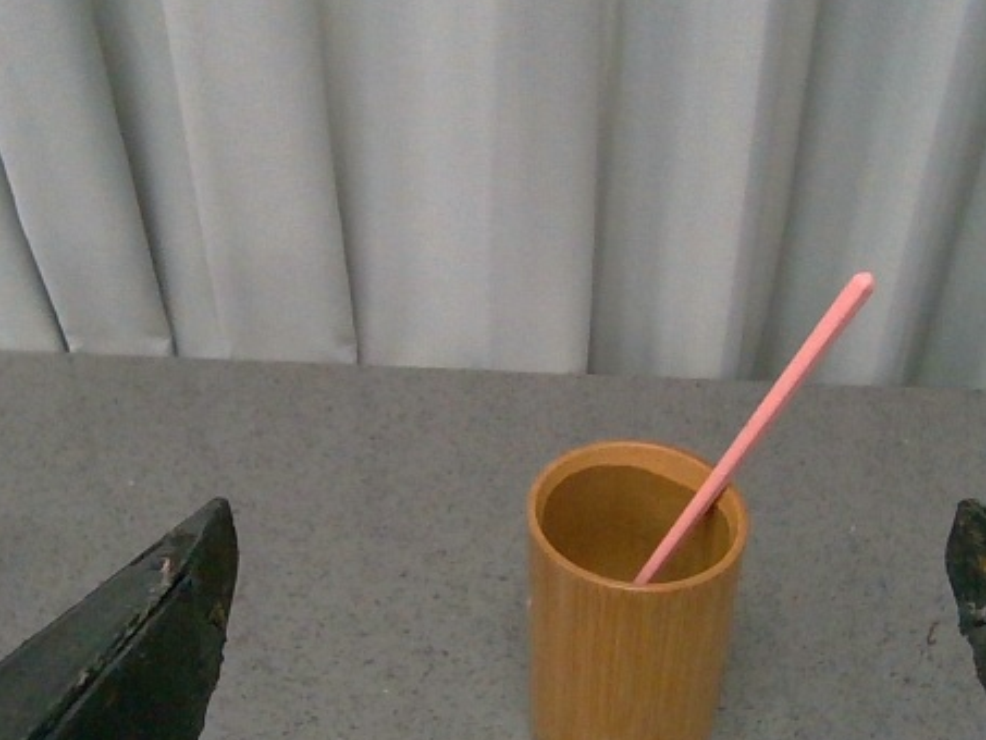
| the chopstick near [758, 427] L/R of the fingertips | Right. |
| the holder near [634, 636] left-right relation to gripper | Right. |
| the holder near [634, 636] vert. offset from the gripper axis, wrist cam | 0.18 m down. |
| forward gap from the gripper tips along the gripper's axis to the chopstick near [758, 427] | 0.18 m. |
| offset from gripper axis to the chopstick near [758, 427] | 0.08 m right, 0.12 m down. |
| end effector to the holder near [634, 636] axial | 0.13 m. |
